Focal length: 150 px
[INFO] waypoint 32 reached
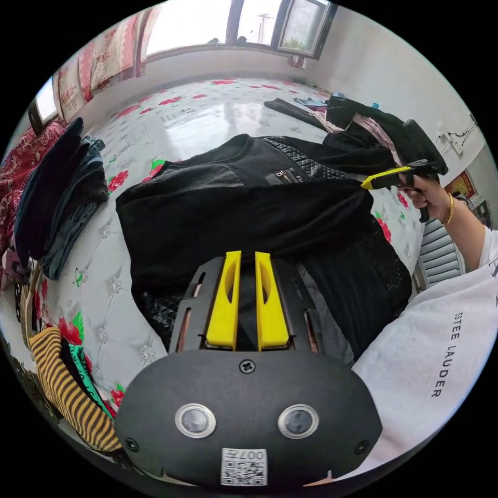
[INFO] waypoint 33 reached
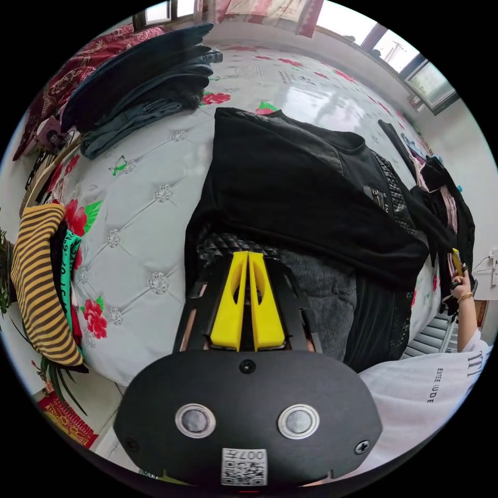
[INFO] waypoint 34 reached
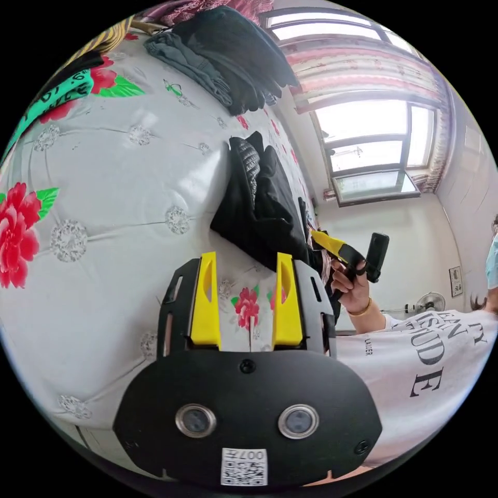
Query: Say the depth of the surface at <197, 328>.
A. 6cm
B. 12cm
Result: A
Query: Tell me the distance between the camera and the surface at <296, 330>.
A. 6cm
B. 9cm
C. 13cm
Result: A
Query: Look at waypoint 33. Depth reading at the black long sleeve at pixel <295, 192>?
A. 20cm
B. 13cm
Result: A
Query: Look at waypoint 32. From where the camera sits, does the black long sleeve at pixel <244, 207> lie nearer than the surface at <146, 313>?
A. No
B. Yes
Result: A
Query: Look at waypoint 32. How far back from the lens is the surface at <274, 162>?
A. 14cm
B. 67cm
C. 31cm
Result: C
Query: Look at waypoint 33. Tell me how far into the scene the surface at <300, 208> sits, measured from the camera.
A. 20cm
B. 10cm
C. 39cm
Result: A
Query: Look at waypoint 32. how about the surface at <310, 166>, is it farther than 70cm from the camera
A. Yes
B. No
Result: B
